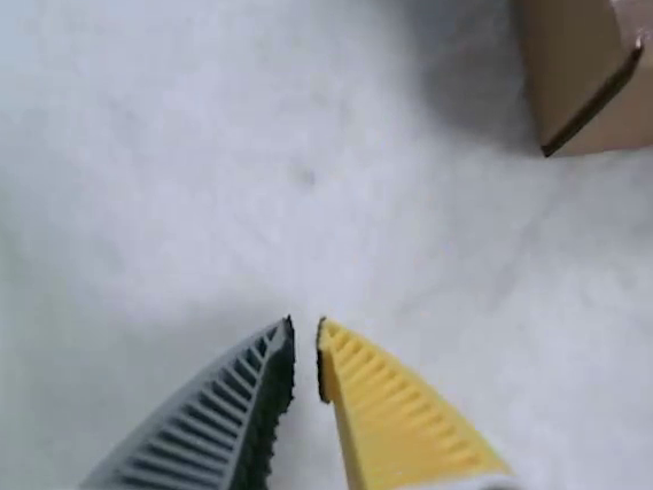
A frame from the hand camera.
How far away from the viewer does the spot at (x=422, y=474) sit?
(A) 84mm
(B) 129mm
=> A
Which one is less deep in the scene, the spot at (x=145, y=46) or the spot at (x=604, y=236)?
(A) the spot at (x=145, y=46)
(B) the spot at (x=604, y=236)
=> B
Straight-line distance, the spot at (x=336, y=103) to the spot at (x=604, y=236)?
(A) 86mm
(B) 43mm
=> A
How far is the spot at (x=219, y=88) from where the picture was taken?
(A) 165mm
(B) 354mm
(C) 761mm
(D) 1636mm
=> A
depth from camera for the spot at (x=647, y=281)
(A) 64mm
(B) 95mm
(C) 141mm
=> C
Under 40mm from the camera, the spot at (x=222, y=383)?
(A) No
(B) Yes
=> A
